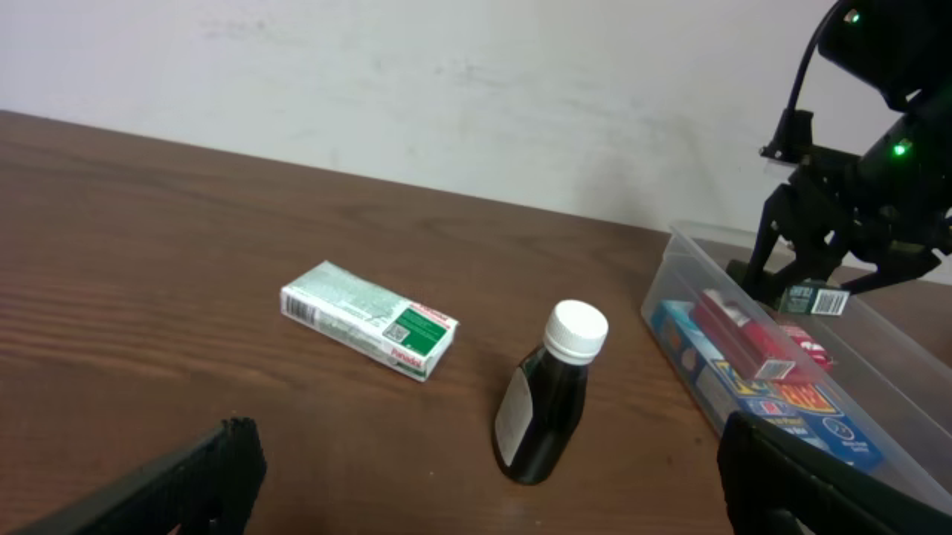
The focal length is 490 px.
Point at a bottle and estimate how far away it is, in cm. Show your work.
Location: (543, 401)
Opposite edges: (512, 376), (582, 405)
Size in pixels = sqrt((582 - 512)^2 + (405 - 376)^2) = 76 px
Actual size ≈ 4.2 cm
Depth = focal length * actual size / size in pixels = 490 * 4.2 / 76 = 27.1 cm
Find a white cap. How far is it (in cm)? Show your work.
Location: (576, 329)
Opposite edges: (561, 360), (589, 304)
Size in pixels = sqrt((589 - 561)^2 + (360 - 304)^2) = 63 px
Actual size ≈ 3.3 cm
Depth = focal length * actual size / size in pixels = 490 * 3.3 / 63 = 25.7 cm
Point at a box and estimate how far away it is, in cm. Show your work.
Location: (384, 326)
Opposite edges: (291, 284), (444, 353)
Size in pixels = sqrt((444 - 291)^2 + (353 - 284)^2) = 168 px
Actual size ≈ 12.3 cm
Depth = focal length * actual size / size in pixels = 490 * 12.3 / 168 = 35.9 cm
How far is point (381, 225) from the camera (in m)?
0.51
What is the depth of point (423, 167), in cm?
59.7
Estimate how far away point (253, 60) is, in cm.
51.2
